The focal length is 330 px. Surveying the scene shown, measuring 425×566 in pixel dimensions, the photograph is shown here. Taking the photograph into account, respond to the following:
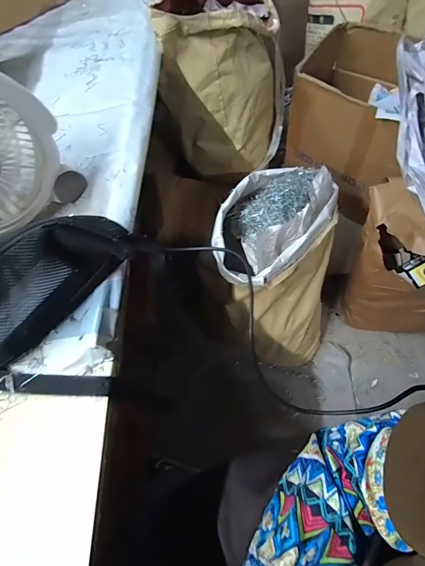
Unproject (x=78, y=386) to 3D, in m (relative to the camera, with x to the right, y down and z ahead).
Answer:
(-0.161, 0.124, 0.415)

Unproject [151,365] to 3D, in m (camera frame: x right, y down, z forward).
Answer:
(-0.182, 0.252, 1.026)

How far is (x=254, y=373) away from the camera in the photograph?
1083 millimetres

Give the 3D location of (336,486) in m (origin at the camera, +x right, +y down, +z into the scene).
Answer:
(0.121, 0.196, 0.314)

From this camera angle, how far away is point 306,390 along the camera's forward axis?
1067 millimetres

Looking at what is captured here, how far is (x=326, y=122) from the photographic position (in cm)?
91.0

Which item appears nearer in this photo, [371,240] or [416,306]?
[371,240]

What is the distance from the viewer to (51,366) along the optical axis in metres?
0.43

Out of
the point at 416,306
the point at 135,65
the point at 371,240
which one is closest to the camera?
the point at 135,65

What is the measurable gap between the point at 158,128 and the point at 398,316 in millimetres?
1062

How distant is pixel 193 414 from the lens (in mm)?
1059

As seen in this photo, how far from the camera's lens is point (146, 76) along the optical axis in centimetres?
68.1

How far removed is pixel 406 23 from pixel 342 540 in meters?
1.48

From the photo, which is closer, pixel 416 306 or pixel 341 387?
pixel 416 306

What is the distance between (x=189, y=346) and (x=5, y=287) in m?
0.72

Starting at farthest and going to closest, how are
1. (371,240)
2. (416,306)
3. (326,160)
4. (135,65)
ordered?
(326,160) > (416,306) > (371,240) > (135,65)

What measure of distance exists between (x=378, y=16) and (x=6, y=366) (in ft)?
4.65

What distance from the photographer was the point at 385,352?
1.08 meters

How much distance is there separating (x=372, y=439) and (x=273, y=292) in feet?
1.57

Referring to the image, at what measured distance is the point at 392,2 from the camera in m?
0.99

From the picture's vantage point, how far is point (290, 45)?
1.27m

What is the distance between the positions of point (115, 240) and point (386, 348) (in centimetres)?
102.0

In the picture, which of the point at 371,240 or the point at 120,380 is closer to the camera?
the point at 371,240
